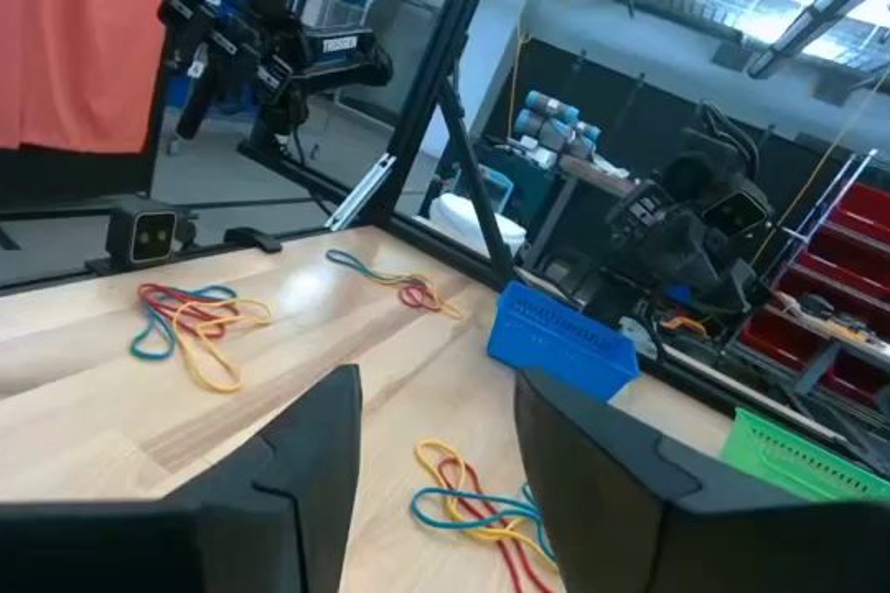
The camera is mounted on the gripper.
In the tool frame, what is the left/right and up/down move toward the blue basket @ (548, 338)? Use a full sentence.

Aligning the claw with the blue basket @ (548, 338) in the tool frame takes 14.5 cm right and 16.5 cm down.

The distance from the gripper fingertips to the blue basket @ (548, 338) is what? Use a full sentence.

From the end effector fingertips to the blue basket @ (548, 338) it is 43.9 cm.

